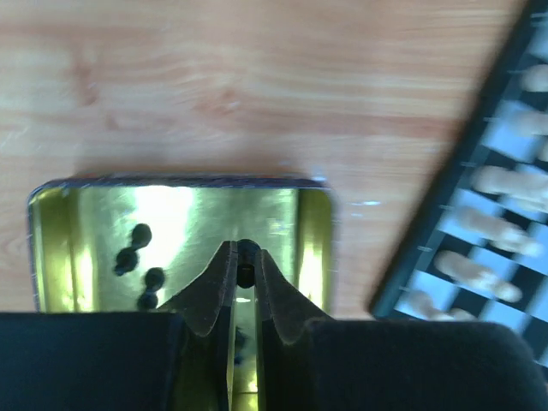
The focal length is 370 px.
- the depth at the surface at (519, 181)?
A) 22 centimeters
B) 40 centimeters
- A
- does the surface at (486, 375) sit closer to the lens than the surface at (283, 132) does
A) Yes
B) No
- A
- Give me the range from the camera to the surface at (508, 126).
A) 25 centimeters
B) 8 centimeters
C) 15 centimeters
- A
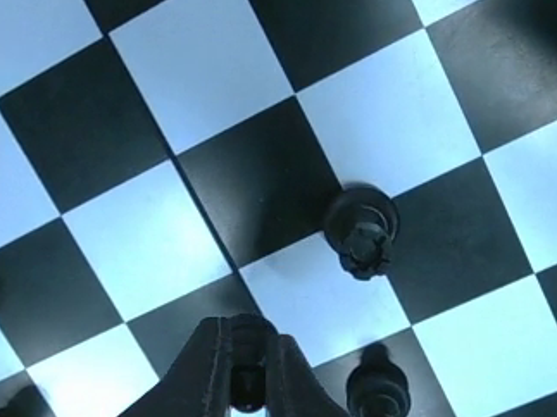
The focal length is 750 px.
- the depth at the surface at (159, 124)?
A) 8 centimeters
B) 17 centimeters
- B
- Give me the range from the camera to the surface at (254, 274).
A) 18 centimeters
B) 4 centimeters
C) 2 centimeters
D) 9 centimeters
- A
